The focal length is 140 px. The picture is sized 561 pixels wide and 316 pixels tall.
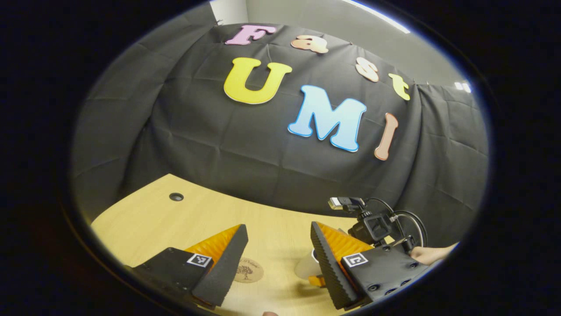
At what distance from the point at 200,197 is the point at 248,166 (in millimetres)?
330

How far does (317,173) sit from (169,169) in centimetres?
95.3

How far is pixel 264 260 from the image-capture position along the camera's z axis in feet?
1.051

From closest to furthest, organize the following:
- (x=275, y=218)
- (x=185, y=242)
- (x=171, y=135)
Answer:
(x=185, y=242) < (x=275, y=218) < (x=171, y=135)

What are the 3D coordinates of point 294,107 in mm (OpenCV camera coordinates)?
(75, -361, 740)

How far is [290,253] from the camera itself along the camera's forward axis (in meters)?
0.378

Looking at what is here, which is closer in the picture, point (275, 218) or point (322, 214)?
point (275, 218)

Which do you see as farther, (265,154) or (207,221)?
(265,154)

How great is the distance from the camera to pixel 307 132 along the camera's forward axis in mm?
772

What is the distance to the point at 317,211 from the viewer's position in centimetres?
85.6

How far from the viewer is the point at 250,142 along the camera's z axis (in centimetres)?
74.8

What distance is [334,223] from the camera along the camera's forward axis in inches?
26.24

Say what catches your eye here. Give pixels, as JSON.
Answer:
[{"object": "coaster", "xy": [247, 270]}]

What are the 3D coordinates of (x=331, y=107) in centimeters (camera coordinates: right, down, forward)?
(31.1, -39.0, 76.4)

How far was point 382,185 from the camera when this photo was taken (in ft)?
2.847

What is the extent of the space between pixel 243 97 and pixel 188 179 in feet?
2.139

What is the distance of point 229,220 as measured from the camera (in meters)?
0.470

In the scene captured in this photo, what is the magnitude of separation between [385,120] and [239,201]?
3.757 feet
